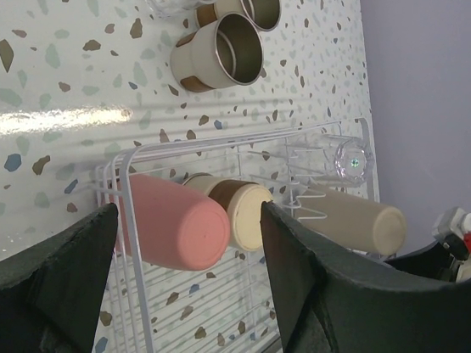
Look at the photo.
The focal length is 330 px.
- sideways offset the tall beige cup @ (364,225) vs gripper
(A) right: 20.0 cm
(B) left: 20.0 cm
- A
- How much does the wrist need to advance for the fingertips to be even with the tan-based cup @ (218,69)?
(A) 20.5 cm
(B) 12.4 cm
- A
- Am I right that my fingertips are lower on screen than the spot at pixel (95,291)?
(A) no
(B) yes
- A
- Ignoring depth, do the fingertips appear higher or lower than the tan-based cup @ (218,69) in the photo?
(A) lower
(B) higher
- A
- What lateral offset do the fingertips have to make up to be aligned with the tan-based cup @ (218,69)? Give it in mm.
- right: 20 mm
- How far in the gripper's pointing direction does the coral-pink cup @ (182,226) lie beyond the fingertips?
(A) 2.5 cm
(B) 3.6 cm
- B
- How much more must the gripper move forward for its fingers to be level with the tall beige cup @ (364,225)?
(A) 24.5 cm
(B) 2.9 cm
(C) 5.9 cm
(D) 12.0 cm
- D
